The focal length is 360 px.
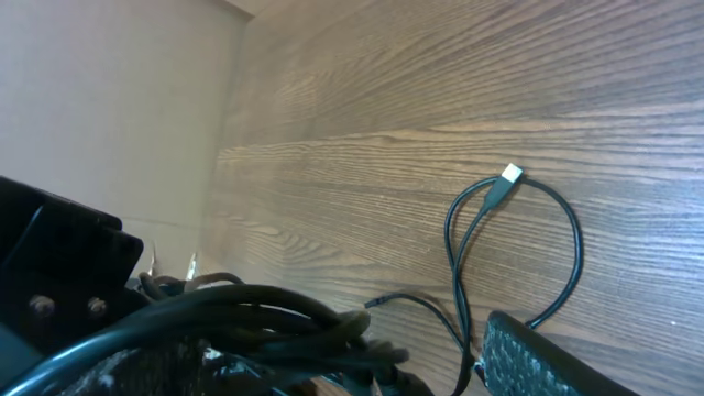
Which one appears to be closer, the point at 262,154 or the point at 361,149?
the point at 361,149

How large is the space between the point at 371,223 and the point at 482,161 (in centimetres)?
16.1

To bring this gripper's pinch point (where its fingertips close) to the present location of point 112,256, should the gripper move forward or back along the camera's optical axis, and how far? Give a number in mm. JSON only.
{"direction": "forward", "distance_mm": 51}

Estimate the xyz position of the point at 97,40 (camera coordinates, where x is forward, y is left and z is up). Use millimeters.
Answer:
(795, 566, 350)

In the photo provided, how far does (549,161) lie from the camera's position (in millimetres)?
291

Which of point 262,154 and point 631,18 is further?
point 262,154

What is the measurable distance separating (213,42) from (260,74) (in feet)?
0.690

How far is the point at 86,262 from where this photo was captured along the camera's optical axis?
0.140m

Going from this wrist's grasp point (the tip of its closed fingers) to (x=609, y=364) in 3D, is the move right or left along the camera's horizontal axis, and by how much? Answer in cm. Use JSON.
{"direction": "right", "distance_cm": 17.4}

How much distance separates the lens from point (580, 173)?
271 mm

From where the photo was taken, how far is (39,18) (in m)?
0.737

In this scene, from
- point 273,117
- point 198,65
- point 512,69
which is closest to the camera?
point 512,69

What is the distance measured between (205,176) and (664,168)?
947mm

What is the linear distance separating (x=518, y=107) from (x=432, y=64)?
0.131 m

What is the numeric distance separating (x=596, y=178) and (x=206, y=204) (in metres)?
0.912

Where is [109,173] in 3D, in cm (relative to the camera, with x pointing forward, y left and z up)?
(82.8, 56.0, 5.3)

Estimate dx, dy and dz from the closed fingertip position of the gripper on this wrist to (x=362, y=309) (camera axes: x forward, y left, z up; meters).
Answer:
(0.337, -0.016, -0.102)

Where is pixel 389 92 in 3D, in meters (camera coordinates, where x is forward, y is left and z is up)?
(0.466, -0.053, 0.134)

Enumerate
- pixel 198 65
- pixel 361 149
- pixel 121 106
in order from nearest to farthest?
pixel 361 149 < pixel 121 106 < pixel 198 65

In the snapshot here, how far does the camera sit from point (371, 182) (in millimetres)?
461

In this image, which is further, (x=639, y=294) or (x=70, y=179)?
(x=70, y=179)

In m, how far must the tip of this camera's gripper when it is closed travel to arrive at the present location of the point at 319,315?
0.020

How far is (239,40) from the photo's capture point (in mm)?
988

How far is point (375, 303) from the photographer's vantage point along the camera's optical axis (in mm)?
414

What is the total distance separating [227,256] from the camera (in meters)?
0.802

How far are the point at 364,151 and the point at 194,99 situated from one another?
2.126ft

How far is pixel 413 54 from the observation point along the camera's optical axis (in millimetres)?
443
